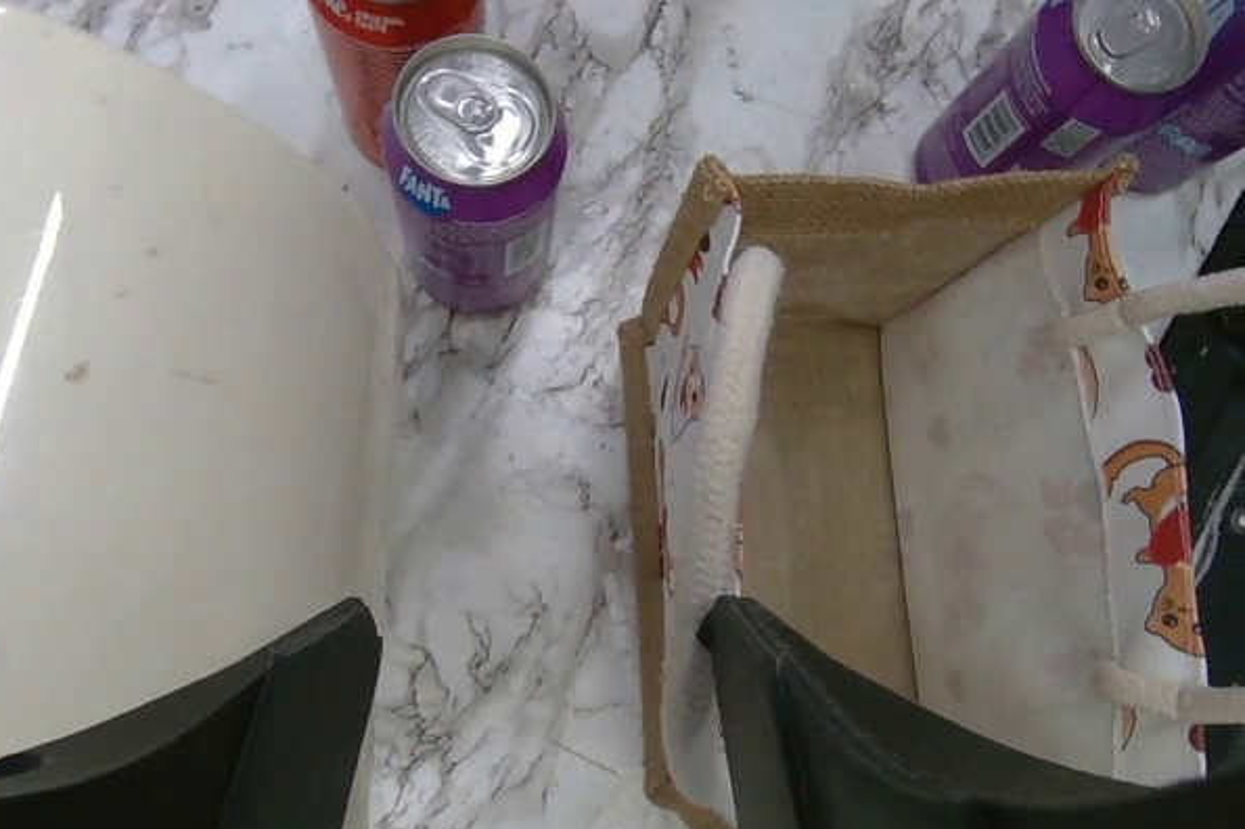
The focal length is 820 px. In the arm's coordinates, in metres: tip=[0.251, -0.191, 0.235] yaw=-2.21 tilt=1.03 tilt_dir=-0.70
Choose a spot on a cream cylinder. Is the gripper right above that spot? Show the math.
Cream cylinder: at (116, 398)
Where the gripper would land: (516, 630)
Error right in the picture ~ -0.073 m
Error up in the picture ~ 0.037 m
Picture right, in the arm's axes = (cos(yaw), sin(yaw)) = (cos(-2.21), sin(-2.21)) = (-0.597, -0.803)
Picture up, in the arm's axes = (-sin(yaw), cos(yaw)) = (0.803, -0.597)
Move = error right * picture right + error up * picture up = -0.073 * (-0.597, -0.803) + 0.037 * (0.803, -0.597) = (0.073, 0.037) m
New position = tip + move = (0.251, -0.191) + (0.073, 0.037) = (0.324, -0.154) m
Length of the move = sqrt(0.073**2 + 0.037**2) = 0.082 m
Lined up (within 0.02 m)? 0.082 >= 0.02, so no
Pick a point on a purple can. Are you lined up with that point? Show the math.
Purple can: at (471, 168)
Where the gripper would land: (516, 630)
Error right in the picture ~ -0.017 m
Error up in the picture ~ 0.149 m
Picture right, in the arm's axes = (cos(yaw), sin(yaw)) = (cos(-2.21), sin(-2.21)) = (-0.597, -0.803)
Picture up, in the arm's axes = (-sin(yaw), cos(yaw)) = (0.803, -0.597)
Move = error right * picture right + error up * picture up = -0.017 * (-0.597, -0.803) + 0.149 * (0.803, -0.597) = (0.130, -0.075) m
New position = tip + move = (0.251, -0.191) + (0.130, -0.075) = (0.381, -0.266) m
Length of the move = sqrt(0.130**2 + (-0.075)**2) = 0.150 m
Lined up (within 0.02 m)? 0.150 >= 0.02, so no
